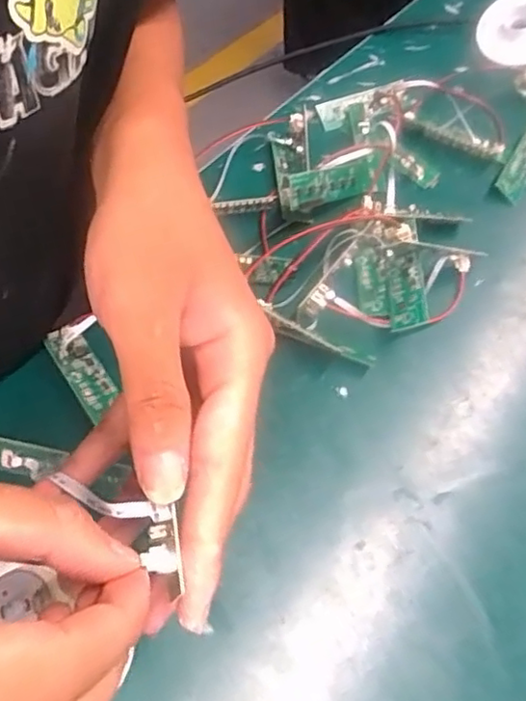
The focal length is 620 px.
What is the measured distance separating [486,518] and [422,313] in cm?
10.9

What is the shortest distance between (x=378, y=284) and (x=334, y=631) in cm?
18.9

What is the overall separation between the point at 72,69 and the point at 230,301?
4.22 inches

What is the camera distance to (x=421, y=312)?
35.3 cm

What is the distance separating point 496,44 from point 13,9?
1.441 ft

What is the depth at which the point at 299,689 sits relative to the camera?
286 mm

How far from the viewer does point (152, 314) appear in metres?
0.195

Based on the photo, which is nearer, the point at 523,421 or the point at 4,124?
the point at 4,124

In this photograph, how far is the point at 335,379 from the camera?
1.165 feet

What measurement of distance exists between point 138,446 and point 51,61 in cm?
13.7

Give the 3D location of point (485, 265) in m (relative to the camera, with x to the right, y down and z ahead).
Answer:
(0.142, -0.056, 0.400)

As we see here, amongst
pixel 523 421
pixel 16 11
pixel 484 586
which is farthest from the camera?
pixel 523 421

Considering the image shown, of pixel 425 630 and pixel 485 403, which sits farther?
pixel 485 403

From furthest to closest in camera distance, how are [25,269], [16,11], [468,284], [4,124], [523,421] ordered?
1. [468,284]
2. [523,421]
3. [25,269]
4. [4,124]
5. [16,11]

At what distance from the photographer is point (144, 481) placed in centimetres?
19.4

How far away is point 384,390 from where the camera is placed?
36.1 cm

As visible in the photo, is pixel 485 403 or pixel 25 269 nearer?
pixel 25 269

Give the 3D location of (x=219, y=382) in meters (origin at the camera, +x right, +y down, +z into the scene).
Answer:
(-0.014, 0.010, 0.202)

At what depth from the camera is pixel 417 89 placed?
0.458 m

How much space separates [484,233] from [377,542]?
0.221 metres

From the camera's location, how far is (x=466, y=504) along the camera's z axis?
0.332m

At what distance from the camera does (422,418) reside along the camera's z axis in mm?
352

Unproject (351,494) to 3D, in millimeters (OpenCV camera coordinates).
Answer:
(44, 71, 327)
